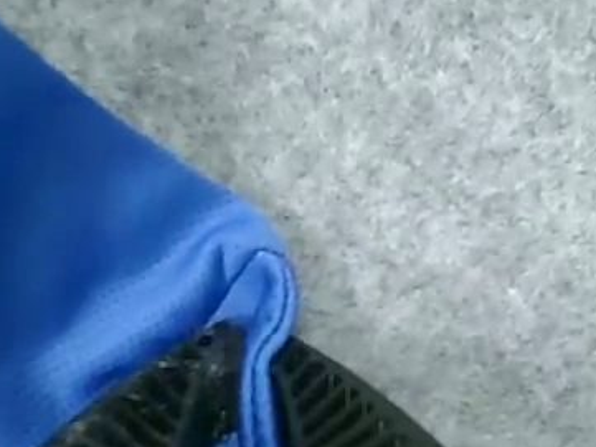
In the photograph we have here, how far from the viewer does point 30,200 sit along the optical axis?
0.429 feet

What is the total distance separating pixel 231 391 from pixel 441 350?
47 mm

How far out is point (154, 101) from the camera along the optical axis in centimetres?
14.2

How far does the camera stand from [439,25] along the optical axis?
0.144 metres

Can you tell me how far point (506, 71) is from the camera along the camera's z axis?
0.144m

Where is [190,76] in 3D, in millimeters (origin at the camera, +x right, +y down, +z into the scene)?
(-20, -28, 142)

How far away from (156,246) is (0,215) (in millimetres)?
27

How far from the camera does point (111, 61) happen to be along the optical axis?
142 mm

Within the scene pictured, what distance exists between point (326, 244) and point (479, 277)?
0.030 metres

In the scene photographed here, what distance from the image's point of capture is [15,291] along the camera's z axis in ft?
0.435

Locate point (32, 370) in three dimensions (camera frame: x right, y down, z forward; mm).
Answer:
(-47, 26, 133)

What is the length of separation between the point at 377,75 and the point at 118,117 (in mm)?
49

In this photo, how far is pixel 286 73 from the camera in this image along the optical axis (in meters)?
0.143

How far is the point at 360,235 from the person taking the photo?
0.144 meters

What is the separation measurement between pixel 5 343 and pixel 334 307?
0.197 ft

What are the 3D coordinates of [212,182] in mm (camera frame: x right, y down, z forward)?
(-16, -7, 136)

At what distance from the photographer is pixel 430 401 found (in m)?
0.145

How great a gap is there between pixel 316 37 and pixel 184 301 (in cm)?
5.5
